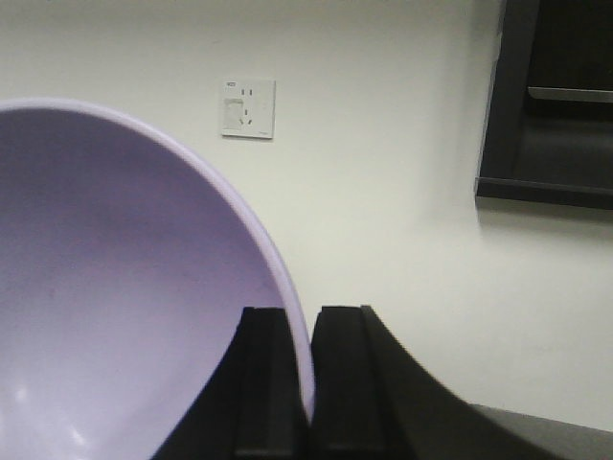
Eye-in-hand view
> Depth-wise, the spot at pixel (263, 356) or the spot at pixel (294, 242): which comes first?
the spot at pixel (263, 356)
> Distance of the spot at pixel (528, 127) from the lens? No need to be exact. Don't use digits.
fifty-nine centimetres
> Is the spot at pixel (308, 402) less than 10 centimetres out from the lens? (yes/no)
yes
> Please compute the straight-line distance between the spot at pixel (105, 140) and the spot at pixel (31, 63). No need to be exact. Don't use digits.
eighty-five centimetres
> How distant is the spot at pixel (308, 402) from the spot at pixel (528, 127)? No need to be exact. Don't use digits.
fifty-nine centimetres
> Could you estimate how far the spot at pixel (31, 63) is from the camera? No need to be exact. Don't use digits.
eighty-three centimetres
> Let me know the depth of the spot at pixel (105, 140). No need to be exact. Don't use digits.
thirteen centimetres
